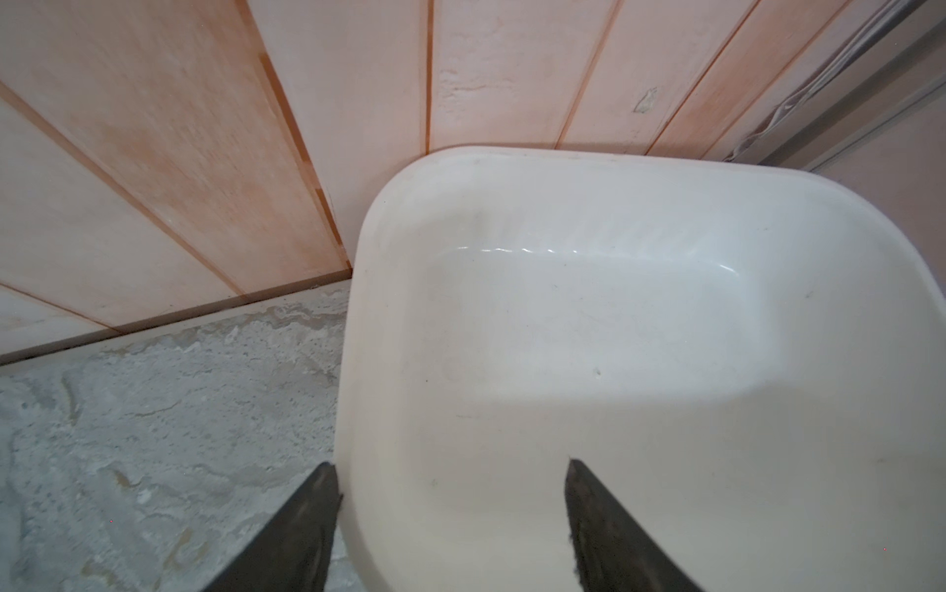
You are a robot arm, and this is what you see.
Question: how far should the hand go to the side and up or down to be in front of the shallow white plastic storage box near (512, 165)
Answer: right: 1.0 inches; up: 2.7 inches

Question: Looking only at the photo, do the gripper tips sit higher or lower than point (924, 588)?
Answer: higher

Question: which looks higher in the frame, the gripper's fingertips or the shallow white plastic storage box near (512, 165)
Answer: the shallow white plastic storage box near (512, 165)

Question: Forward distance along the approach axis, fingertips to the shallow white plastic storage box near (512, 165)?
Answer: 3.8 inches

